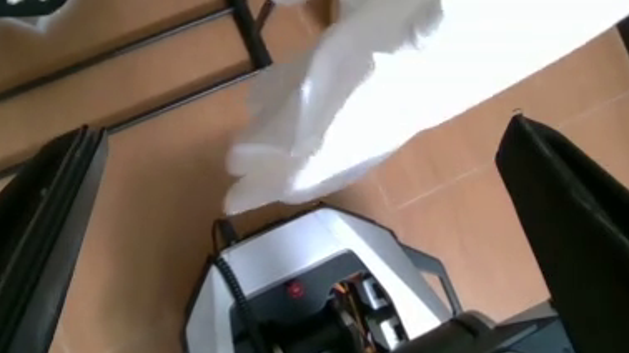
### What depth does the camera see pixel [500, 240] at, in m? Round it. Leave out the unit.
1.5

### Am I right that pixel [505, 302] is closer to the camera than pixel [125, 62], or not? Return a boolean.
false

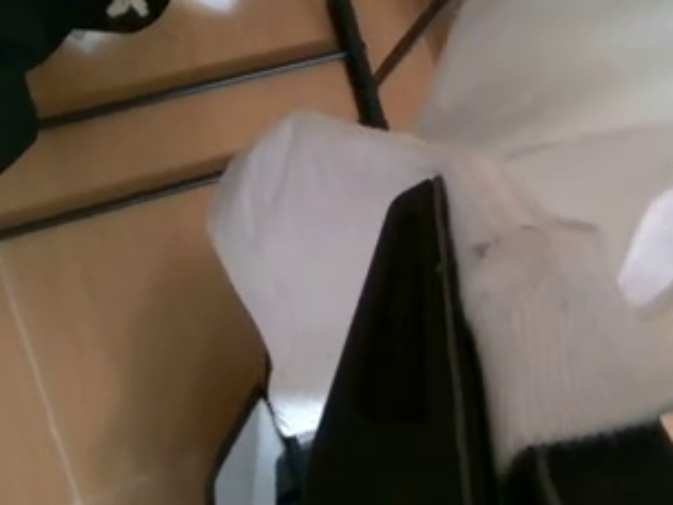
### What depth does the camera see pixel [180, 142] at, in m? Round it. Leave out the unit.
1.3

### Am I right that pixel [266, 100] is closer to the camera than pixel [240, 481], or not? Return a boolean.
false

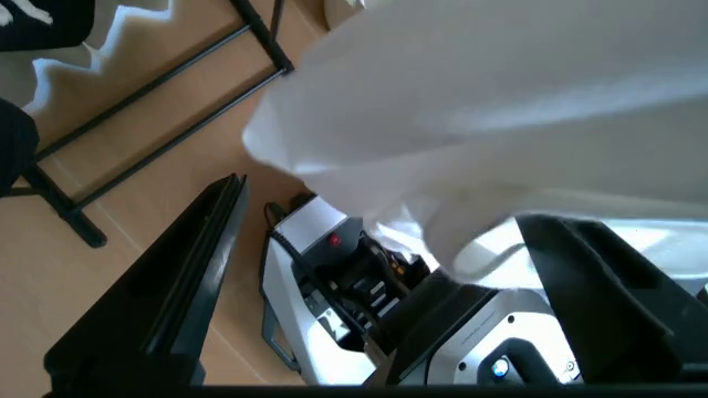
### What depth does the camera see pixel [340, 376] at, in m? Round it. Leave out the unit.
1.0

### Am I right that pixel [229, 318] is closer to the camera than pixel [29, 76], or not? Return a boolean.
false

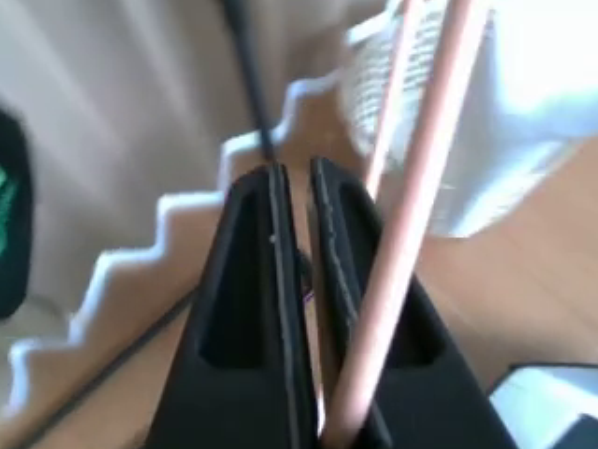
### What depth does the camera see pixel [170, 159] at, in m? Round it. Leave out the unit.
1.2

### Am I right that pixel [122, 68] is closer to the camera than pixel [490, 253], or not? Return a boolean.
true

